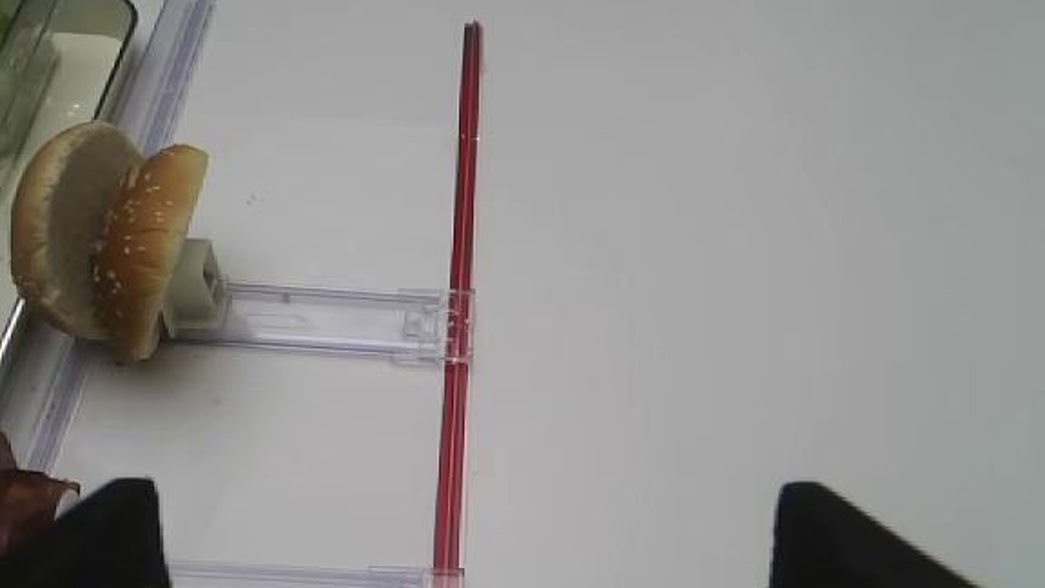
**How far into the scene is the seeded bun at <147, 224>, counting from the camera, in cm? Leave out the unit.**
32.9

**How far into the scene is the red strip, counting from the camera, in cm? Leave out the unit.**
36.3

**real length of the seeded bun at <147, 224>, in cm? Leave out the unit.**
8.2

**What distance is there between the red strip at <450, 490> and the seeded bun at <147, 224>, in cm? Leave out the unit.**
15.8

